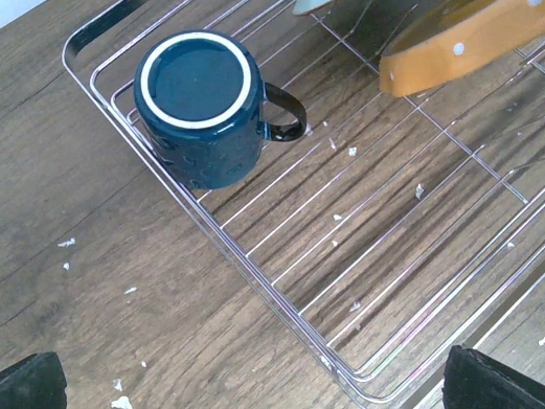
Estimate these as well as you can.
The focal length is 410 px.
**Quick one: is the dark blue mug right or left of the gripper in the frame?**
left

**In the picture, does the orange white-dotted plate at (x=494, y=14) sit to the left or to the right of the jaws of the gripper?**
right

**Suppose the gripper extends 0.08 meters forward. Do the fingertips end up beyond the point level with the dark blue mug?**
no

